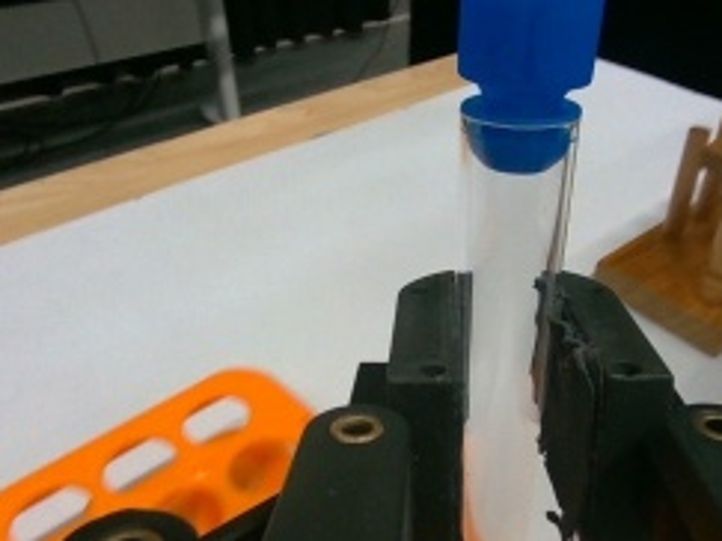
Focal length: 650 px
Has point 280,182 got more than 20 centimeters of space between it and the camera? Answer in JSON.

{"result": true}

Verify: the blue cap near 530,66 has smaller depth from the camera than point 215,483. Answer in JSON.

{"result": true}

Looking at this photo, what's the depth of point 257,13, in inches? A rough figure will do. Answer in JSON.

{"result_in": 89}

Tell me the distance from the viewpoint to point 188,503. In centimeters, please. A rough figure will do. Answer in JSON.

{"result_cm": 16}

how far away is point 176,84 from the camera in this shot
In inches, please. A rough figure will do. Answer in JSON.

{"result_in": 86}

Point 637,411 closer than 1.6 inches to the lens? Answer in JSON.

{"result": false}

